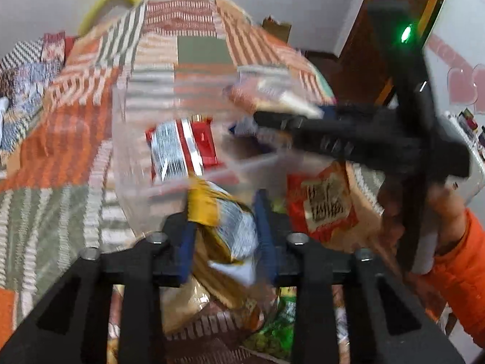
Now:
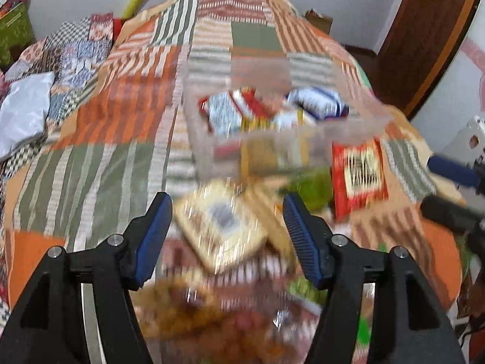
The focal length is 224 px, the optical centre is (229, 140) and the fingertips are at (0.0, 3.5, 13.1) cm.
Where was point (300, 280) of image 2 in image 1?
[257, 338]
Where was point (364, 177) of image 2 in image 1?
[328, 208]
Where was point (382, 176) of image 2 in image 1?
[350, 202]
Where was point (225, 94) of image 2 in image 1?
[171, 120]
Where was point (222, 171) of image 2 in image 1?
[160, 214]
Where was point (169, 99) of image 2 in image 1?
[107, 131]
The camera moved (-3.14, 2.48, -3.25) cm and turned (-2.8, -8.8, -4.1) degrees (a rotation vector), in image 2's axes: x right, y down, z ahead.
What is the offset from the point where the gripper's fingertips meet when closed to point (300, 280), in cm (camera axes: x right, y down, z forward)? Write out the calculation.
In image 1: (257, 338)
Lens distortion: too large to triangulate
Depth by eye ≈ 15.5 cm
Right of the camera ≈ 6.1 cm
Down from the camera ≈ 12.0 cm
Offset = (right, down, depth) - fingertips = (6.1, 12.0, 15.5) - (0.0, 3.5, 13.1) = (6.1, 8.5, 2.4) cm
Between the fingers? no
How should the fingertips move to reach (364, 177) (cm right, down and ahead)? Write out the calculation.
In image 1: (328, 208)
Lens distortion: too large to triangulate
Depth by eye ≈ 22.4 cm
Right of the camera ≈ 15.8 cm
Down from the camera ≈ 4.3 cm
Offset = (right, down, depth) - fingertips = (15.8, 4.3, 22.4) - (0.0, 3.5, 13.1) = (15.8, 0.8, 9.3) cm
Between the fingers? no
